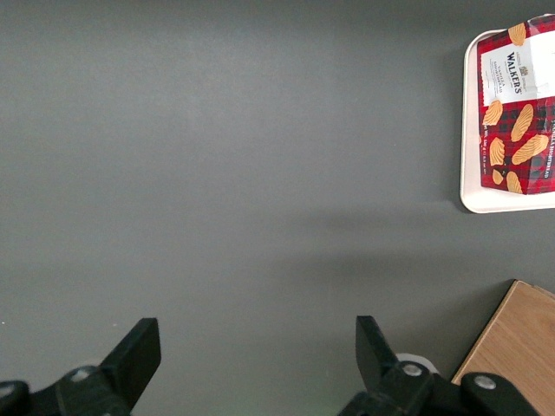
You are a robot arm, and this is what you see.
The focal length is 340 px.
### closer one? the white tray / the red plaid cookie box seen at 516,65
the red plaid cookie box

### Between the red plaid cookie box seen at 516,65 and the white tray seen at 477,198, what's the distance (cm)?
Best guess: 19.7 cm.

